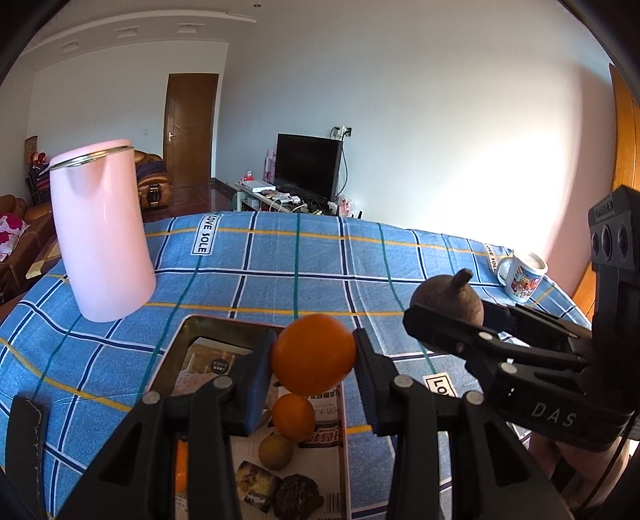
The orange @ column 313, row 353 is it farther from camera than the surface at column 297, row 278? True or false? false
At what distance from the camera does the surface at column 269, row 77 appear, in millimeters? 2060 mm
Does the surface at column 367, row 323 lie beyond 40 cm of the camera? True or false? false
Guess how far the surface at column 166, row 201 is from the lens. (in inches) 104.5 in
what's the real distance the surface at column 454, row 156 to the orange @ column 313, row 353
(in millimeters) 1374 mm
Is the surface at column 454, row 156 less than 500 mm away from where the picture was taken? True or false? false
